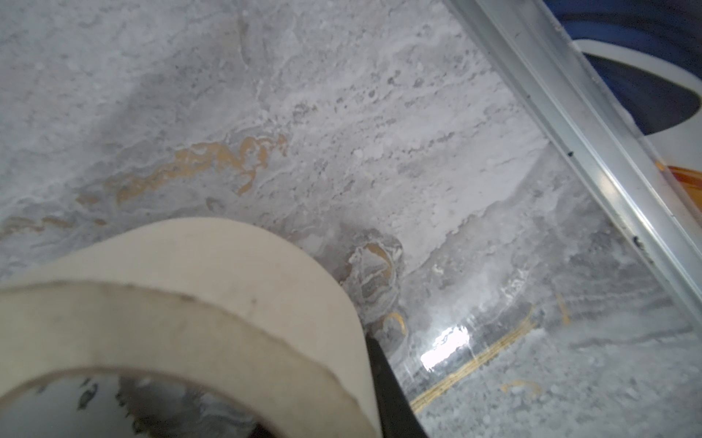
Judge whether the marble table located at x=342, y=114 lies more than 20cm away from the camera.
no
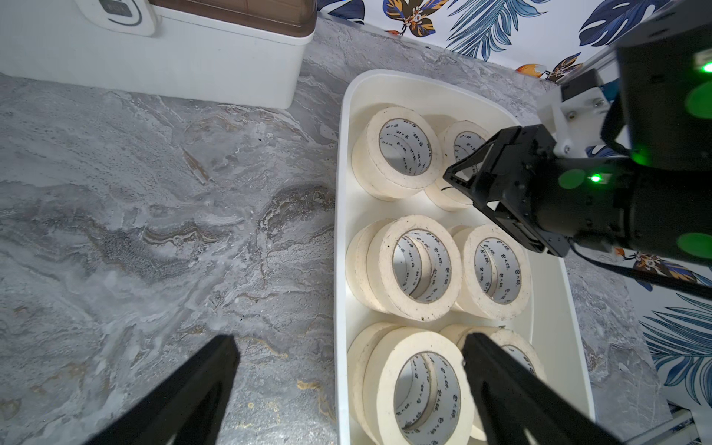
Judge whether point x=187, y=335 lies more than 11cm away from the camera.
yes
